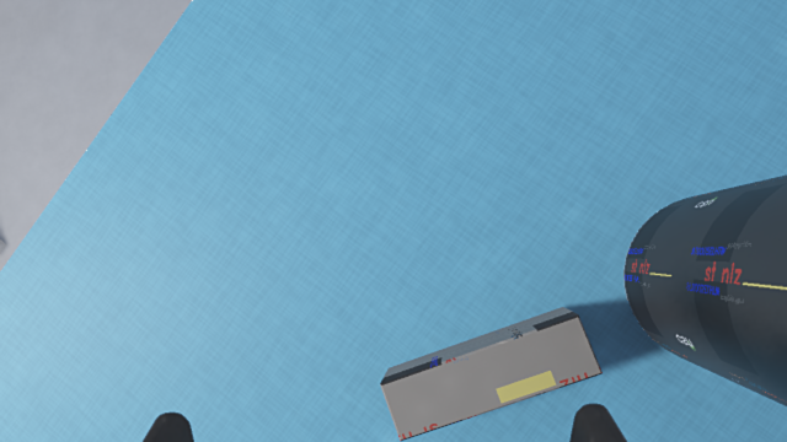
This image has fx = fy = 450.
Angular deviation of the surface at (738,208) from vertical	0°
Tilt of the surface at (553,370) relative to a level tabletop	0°
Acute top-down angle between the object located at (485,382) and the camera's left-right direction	21°
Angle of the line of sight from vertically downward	8°
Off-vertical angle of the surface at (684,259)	0°
